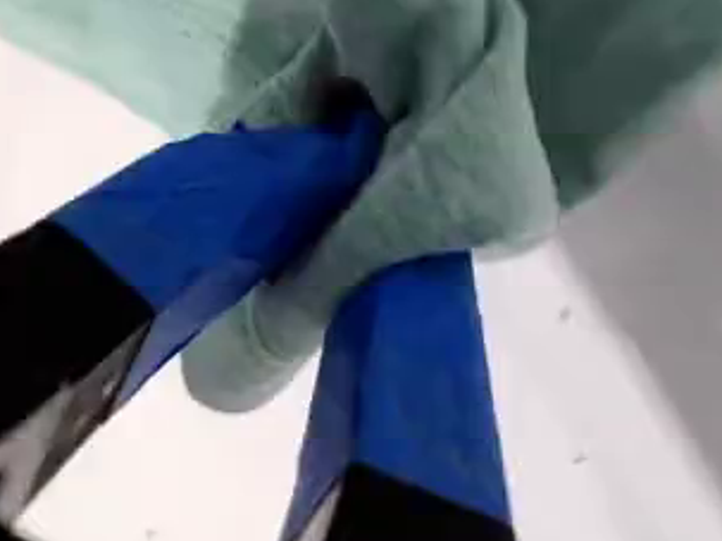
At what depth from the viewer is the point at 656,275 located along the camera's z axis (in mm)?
188

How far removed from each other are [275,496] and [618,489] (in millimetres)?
87

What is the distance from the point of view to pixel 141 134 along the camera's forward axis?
0.244 metres

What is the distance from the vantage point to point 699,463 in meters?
0.198

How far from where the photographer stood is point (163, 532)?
0.296 metres

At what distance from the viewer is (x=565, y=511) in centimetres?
21.9

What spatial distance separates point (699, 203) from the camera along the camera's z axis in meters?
0.179

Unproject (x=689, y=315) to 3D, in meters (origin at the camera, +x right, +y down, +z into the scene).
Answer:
(0.053, 0.007, 0.188)

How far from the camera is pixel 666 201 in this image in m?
0.182

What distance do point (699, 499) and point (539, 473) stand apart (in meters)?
0.030

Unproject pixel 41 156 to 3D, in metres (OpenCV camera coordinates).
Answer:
(-0.073, -0.026, 0.266)

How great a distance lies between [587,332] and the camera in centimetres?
20.0

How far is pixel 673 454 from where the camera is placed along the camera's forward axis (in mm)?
200

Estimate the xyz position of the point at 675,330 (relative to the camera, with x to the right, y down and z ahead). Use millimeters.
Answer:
(51, 10, 190)
